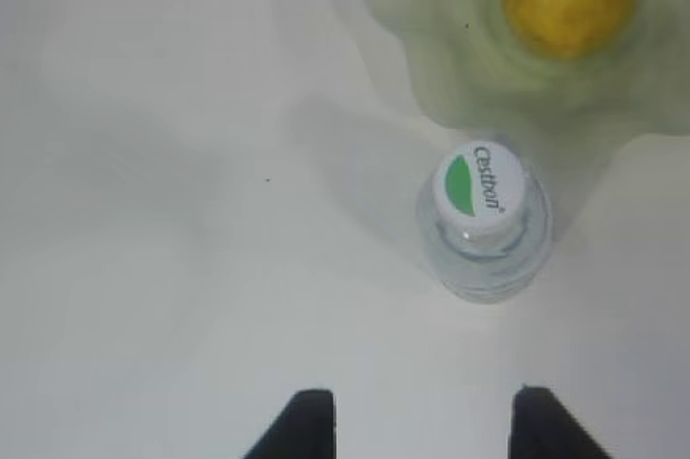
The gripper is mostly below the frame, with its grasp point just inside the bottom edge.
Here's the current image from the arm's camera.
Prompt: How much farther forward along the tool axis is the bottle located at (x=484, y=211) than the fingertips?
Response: Roughly 147 mm ahead of the tips.

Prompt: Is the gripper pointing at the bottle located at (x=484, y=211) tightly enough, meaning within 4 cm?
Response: Yes

